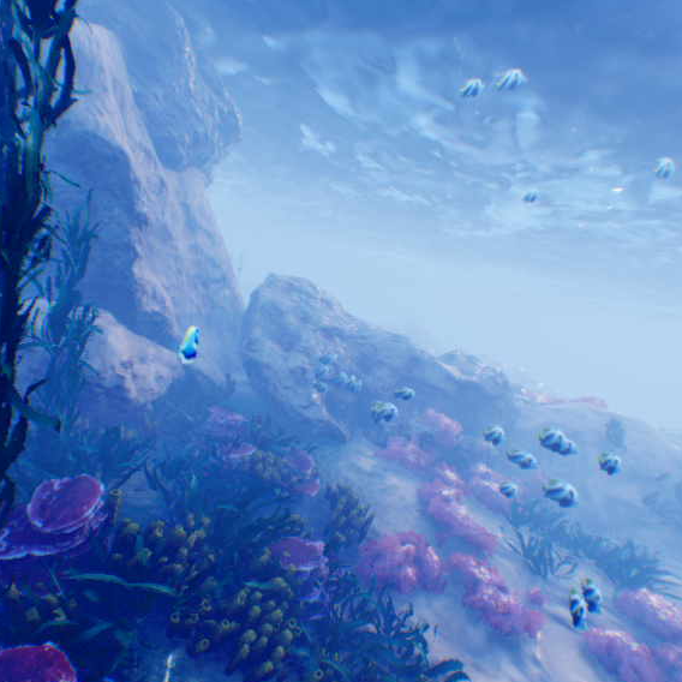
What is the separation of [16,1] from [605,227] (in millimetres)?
26361

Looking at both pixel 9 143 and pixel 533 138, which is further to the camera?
pixel 533 138

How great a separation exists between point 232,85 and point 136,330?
1219cm

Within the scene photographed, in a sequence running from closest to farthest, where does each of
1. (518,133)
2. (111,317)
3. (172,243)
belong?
(111,317)
(172,243)
(518,133)

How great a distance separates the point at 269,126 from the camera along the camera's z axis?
19.9 metres

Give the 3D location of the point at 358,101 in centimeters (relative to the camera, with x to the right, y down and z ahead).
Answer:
(67, -938, 1517)

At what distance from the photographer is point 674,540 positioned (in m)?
12.2

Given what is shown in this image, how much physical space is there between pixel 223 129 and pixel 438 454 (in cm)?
1535

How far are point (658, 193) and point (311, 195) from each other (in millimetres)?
22939

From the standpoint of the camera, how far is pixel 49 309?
28.8 feet

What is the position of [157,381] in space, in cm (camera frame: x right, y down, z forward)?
(-492, 109, 1027)

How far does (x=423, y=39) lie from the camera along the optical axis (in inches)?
430

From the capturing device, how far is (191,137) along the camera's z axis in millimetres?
13461

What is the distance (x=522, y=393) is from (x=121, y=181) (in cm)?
1832

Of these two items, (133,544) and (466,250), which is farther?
(466,250)

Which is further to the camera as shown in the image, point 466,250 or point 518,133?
point 466,250

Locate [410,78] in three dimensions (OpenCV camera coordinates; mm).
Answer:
(2286, -8708, 12881)

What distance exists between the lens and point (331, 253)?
7310cm

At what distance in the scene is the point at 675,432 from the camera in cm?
2302

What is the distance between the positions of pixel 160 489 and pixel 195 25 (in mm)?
14656

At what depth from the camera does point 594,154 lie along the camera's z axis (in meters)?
14.6

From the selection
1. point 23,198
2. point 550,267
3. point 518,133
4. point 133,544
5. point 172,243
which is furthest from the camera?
point 550,267

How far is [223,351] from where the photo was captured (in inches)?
580
